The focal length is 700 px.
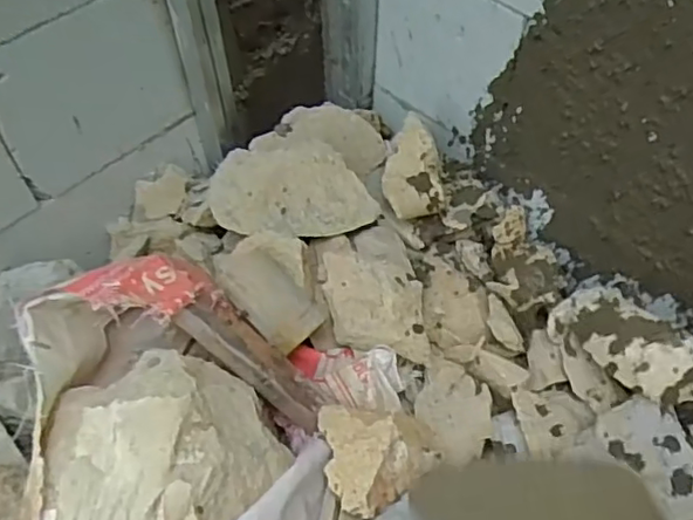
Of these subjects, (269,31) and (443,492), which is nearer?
(443,492)

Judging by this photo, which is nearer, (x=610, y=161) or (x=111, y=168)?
(x=610, y=161)

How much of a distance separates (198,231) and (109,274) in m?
0.179

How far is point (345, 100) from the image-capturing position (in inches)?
37.47

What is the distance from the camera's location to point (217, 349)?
2.336 ft

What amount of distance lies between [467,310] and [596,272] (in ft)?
0.573

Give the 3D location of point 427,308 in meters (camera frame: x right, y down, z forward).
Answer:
(0.097, 0.058, 0.831)

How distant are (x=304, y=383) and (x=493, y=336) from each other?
0.743ft

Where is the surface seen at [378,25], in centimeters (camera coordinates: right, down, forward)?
(3.9, -28.3, 84.3)

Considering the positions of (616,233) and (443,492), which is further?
(616,233)

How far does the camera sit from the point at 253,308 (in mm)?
745

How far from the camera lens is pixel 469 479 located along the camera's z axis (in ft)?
2.183

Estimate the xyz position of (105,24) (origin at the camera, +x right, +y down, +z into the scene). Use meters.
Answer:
(-0.246, -0.242, 0.735)

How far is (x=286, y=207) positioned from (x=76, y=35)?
0.275m

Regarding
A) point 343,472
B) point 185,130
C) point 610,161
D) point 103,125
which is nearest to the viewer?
point 343,472

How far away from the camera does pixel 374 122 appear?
92.9 centimetres

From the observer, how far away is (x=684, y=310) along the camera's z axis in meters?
0.794

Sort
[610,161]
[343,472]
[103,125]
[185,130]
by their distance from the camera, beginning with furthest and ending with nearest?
[185,130]
[103,125]
[610,161]
[343,472]

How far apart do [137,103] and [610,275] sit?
0.600 metres

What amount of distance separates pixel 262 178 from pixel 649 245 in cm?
44.5

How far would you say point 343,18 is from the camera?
2.759 feet

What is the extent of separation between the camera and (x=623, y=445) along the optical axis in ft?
2.330

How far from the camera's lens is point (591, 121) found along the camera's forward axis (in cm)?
72.2
